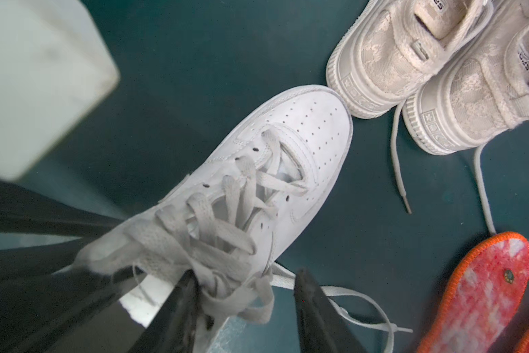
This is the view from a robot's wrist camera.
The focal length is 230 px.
the beige sneaker located at (379, 70) axial distance ahead of gripper = 14.0 cm
the beige sneaker located at (379, 70) side-to-side offset from the fingertips = Right: 11.6 cm
wrist image vertical delta from the tool axis to the beige sneaker located at (379, 70) = Up: 6.2 cm
